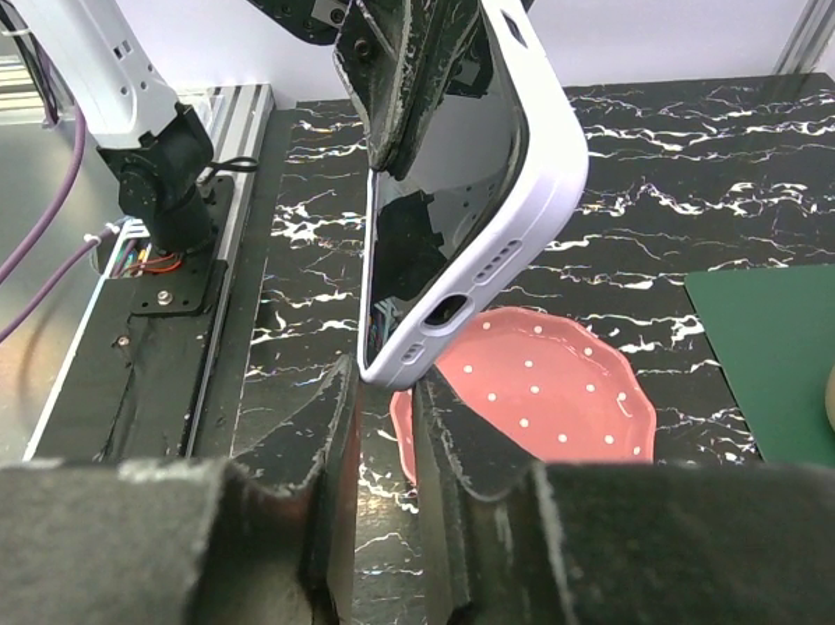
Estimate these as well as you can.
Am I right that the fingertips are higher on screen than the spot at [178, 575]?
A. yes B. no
A
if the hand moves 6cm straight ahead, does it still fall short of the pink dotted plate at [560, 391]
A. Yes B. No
A
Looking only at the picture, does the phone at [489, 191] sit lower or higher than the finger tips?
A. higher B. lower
A
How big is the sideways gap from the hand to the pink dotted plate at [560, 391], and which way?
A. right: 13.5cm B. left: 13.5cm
A
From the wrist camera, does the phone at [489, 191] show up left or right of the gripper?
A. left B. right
B
